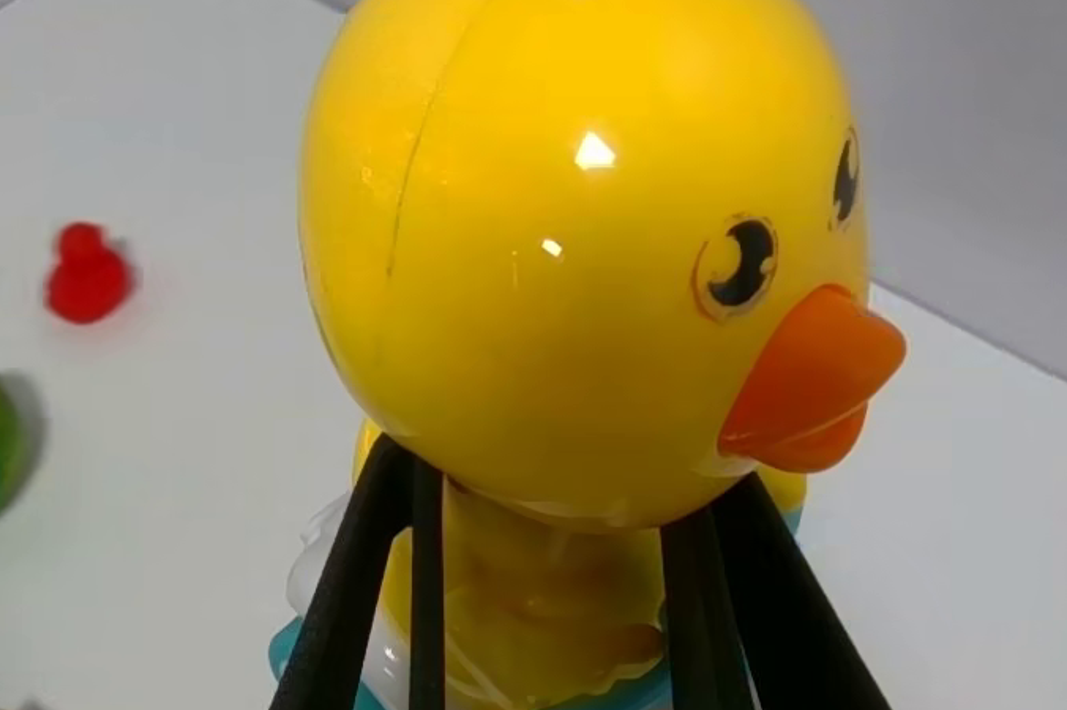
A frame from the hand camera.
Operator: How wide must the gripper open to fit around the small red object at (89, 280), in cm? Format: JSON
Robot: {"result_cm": 3.9}
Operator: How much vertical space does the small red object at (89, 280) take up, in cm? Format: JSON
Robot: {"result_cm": 4.2}
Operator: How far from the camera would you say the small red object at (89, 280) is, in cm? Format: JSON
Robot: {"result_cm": 54.0}
